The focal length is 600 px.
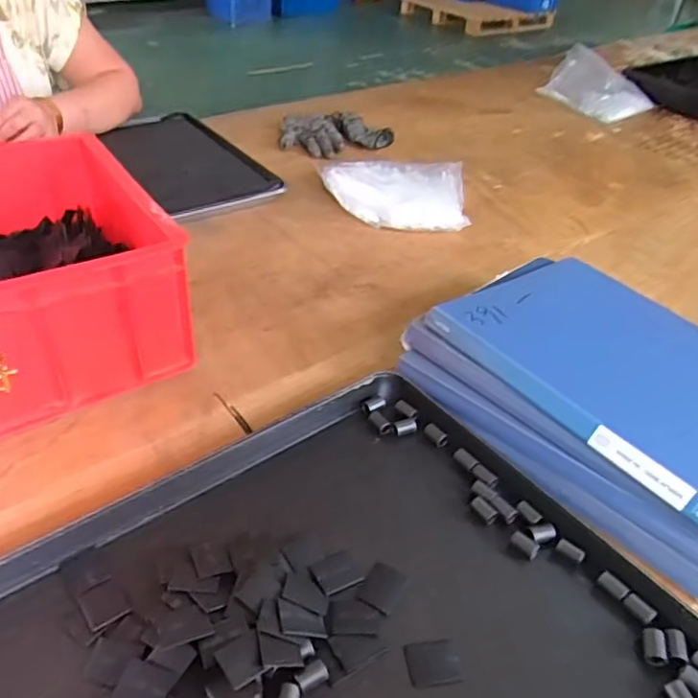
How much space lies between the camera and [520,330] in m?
0.677

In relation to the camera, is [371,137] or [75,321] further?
[371,137]

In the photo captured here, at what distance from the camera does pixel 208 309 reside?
694 mm

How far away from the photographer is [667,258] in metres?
0.827

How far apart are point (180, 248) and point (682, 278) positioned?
0.646 m

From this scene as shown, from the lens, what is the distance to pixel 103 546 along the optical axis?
1.480ft

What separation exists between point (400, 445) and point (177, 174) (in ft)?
2.306

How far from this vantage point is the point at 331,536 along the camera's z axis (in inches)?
18.34

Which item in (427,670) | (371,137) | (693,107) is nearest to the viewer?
(427,670)

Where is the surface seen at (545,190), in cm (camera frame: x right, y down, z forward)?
(31.6, -25.6, 97.1)

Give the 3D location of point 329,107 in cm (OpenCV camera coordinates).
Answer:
(-4.2, -52.0, 130.0)

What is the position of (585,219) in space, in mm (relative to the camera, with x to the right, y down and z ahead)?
(357, -196, 909)

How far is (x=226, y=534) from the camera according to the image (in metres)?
0.460

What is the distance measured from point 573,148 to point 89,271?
94.5 cm

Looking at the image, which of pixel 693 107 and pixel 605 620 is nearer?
pixel 605 620

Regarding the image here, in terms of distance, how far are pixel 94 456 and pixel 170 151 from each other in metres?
0.685

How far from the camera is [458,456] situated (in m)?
0.530

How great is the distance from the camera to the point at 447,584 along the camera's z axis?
1.441 ft

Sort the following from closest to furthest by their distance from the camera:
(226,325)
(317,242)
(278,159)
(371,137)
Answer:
1. (226,325)
2. (317,242)
3. (278,159)
4. (371,137)

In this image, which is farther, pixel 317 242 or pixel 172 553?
pixel 317 242

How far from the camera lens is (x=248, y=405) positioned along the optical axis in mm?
578

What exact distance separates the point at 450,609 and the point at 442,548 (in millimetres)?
46

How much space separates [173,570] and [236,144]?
79.4cm
